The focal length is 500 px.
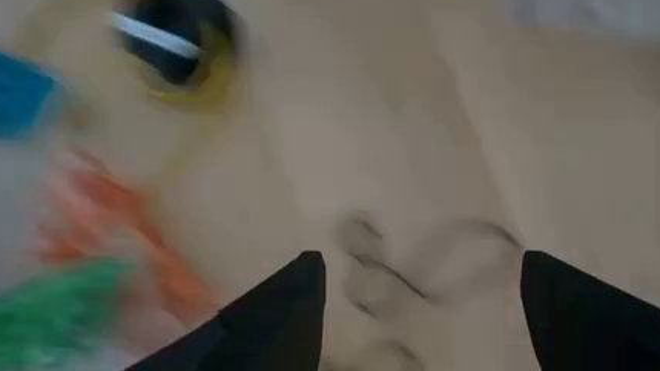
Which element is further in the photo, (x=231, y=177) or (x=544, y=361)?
(x=231, y=177)

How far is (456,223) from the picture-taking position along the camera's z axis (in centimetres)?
31.7

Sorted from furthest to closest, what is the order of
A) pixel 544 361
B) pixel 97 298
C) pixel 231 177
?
pixel 231 177
pixel 97 298
pixel 544 361

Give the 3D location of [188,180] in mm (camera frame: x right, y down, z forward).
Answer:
(-92, -4, 340)

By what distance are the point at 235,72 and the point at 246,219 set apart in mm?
104

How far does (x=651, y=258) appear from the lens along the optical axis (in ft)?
0.98

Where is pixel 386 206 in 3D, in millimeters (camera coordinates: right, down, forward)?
(37, 13, 324)

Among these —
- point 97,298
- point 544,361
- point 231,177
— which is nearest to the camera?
point 544,361

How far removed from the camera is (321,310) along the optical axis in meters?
0.10

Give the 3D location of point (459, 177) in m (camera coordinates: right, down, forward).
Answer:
(0.087, -0.006, 0.323)

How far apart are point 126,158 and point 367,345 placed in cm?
20.1

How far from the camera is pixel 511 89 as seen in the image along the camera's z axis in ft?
1.09

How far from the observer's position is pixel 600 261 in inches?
11.90

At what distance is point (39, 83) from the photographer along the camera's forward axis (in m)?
0.35

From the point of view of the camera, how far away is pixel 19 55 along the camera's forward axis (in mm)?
372

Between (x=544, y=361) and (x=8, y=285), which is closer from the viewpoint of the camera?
(x=544, y=361)

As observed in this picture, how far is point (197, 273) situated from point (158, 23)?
0.16 metres

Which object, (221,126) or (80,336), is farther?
(221,126)

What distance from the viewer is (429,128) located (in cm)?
33.3

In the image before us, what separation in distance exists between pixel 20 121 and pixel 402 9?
267 millimetres

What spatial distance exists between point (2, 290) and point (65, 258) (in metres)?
0.04

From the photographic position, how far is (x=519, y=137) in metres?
0.33

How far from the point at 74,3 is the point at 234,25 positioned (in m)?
0.12
